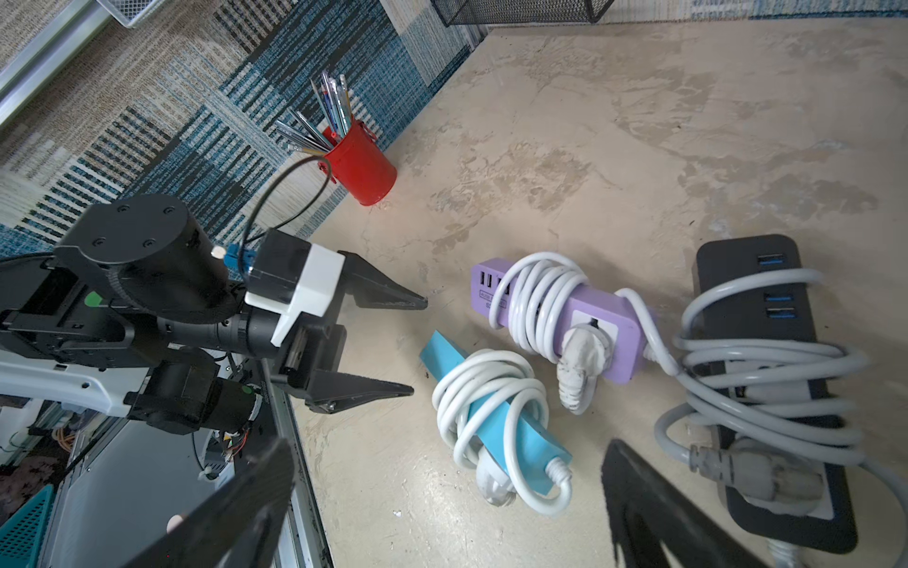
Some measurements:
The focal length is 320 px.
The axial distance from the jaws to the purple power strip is 0.15 metres.
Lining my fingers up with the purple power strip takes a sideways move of 0.10 metres to the right.
